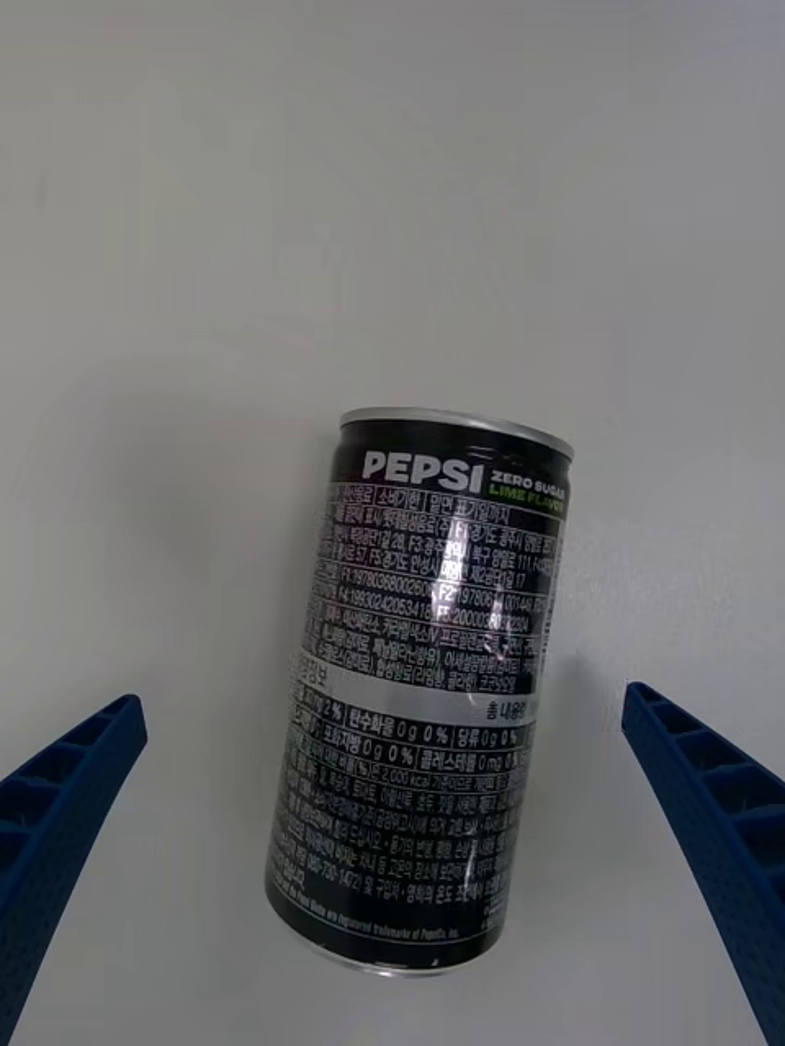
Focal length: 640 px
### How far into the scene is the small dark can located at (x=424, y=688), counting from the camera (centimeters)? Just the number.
11.9

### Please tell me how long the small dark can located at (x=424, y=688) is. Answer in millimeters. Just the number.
103

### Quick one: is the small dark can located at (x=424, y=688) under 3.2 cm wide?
no

